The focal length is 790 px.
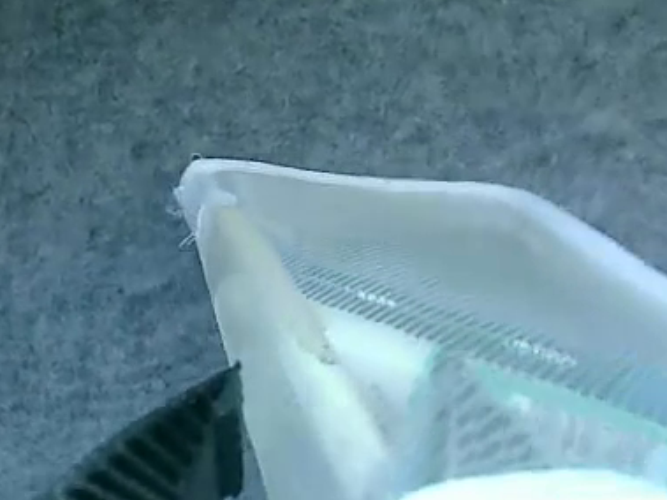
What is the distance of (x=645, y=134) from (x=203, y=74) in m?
0.159

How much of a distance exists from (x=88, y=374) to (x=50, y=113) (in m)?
0.097

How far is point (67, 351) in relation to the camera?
27.1cm

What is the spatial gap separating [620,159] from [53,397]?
0.702 ft

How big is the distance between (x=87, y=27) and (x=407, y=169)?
13.1 centimetres

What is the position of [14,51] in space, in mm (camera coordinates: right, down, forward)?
(-119, -74, 293)

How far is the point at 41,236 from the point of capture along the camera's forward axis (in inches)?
10.98

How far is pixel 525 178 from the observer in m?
0.285

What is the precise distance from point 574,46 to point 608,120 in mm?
30

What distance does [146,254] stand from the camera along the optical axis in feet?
0.913

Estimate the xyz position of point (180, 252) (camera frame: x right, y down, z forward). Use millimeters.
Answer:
(-54, 1, 279)

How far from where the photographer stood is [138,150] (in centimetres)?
28.6

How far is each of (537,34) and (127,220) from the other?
0.163 metres

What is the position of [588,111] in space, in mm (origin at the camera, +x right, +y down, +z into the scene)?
(90, -49, 292)

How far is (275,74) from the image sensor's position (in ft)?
0.961

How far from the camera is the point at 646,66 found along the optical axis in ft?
0.972

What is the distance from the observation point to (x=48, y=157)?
285 millimetres

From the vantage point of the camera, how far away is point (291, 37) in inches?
11.66
